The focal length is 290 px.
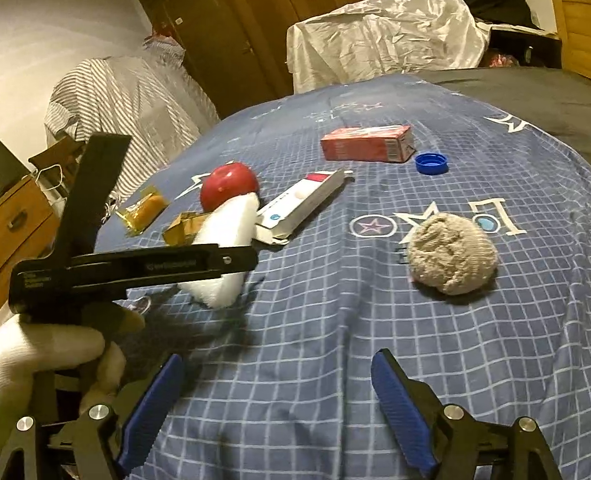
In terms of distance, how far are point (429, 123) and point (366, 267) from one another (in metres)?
0.388

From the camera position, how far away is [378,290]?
0.590ft

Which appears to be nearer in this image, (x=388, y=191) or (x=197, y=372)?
(x=197, y=372)

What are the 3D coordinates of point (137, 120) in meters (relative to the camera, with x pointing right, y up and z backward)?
(-0.870, 0.708, -1.356)

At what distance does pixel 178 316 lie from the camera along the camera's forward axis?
21.3 centimetres

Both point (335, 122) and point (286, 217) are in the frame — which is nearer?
point (286, 217)

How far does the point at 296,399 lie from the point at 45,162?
5.696 ft

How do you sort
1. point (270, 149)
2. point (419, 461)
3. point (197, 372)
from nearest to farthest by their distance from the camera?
1. point (419, 461)
2. point (197, 372)
3. point (270, 149)

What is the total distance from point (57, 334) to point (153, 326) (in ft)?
0.368

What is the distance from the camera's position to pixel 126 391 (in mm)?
72

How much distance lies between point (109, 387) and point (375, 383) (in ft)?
0.487

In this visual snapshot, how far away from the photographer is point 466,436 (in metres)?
0.055

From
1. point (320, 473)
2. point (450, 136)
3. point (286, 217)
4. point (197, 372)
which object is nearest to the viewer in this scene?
point (320, 473)

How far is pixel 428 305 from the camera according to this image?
159 millimetres

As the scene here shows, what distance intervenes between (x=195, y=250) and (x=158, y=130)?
5.547 ft

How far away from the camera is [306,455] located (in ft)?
0.333

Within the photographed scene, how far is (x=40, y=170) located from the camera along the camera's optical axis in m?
1.035

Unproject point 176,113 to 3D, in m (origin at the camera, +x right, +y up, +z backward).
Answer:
(-0.782, 0.887, -1.708)

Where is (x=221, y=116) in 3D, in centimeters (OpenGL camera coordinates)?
(-69.2, 122.3, -255.8)

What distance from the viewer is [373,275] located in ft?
0.624

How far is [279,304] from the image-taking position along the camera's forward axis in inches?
7.37

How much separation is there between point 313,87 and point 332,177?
52.50 inches

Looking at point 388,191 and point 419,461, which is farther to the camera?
point 388,191
